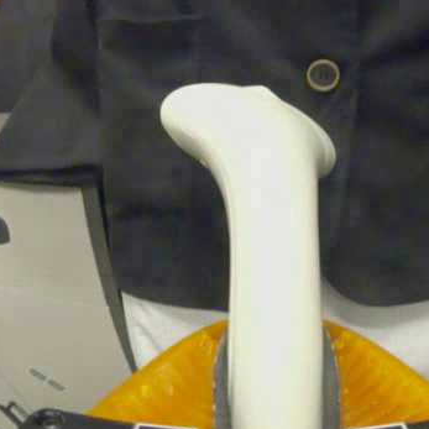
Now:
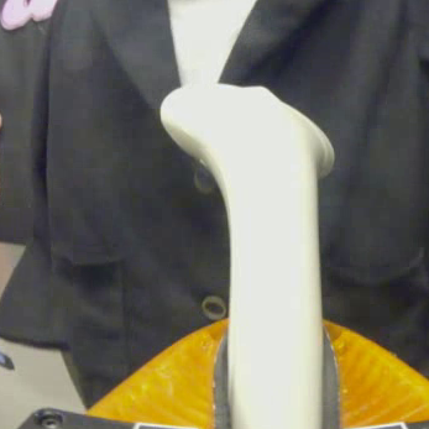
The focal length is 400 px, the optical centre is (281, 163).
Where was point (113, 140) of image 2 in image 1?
out of view
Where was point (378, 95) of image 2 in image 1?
out of view
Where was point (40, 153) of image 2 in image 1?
out of view
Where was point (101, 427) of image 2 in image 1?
on the gripper
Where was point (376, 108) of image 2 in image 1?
out of view
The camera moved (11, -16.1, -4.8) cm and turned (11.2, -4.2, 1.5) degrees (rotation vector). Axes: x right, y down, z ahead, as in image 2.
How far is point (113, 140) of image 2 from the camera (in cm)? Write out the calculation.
Match in image 1: out of view, so can't triangulate
Estimated depth ≈ 34.6 cm
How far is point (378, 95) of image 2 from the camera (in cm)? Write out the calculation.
Match in image 1: out of view, so can't triangulate
Estimated depth ≈ 34.5 cm
